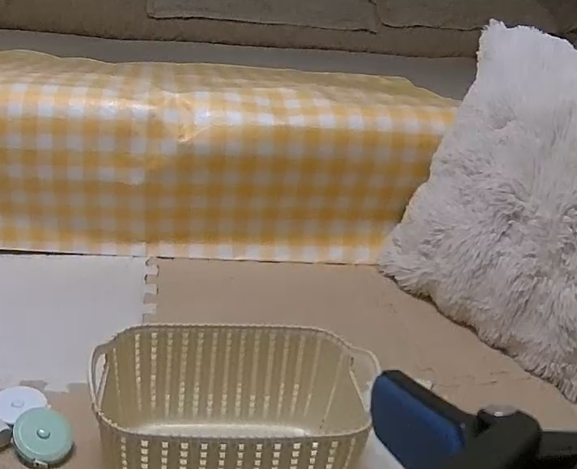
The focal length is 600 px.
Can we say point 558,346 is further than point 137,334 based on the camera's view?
Yes

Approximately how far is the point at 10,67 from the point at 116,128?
0.267 metres

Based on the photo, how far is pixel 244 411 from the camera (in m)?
0.495

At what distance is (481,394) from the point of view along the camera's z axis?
580 millimetres

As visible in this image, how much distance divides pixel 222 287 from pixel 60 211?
232 mm

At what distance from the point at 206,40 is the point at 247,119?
43.51 inches

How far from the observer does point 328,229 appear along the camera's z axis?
0.830m

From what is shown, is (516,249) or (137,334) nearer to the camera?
(137,334)

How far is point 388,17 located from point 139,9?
79.4 cm

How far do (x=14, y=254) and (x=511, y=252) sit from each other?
2.053 ft

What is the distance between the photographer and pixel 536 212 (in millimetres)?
613

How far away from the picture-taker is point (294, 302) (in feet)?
2.378

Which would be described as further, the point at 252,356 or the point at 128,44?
the point at 128,44

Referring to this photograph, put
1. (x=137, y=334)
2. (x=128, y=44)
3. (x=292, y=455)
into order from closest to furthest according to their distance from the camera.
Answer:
1. (x=292, y=455)
2. (x=137, y=334)
3. (x=128, y=44)

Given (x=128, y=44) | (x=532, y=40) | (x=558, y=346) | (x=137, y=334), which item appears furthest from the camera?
(x=128, y=44)

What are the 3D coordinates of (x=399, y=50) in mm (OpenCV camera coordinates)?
(367, -578, 1843)

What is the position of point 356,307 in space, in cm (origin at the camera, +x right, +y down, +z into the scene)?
(8.4, 8.8, 73.2)

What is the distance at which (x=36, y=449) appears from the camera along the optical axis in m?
0.415

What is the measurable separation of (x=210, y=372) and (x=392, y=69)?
1.446 m

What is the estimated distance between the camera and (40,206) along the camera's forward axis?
0.730 m

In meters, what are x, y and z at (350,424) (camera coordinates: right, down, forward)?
(0.048, 0.139, 0.427)

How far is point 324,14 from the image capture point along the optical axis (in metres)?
1.823

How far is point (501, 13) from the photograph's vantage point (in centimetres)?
195.5
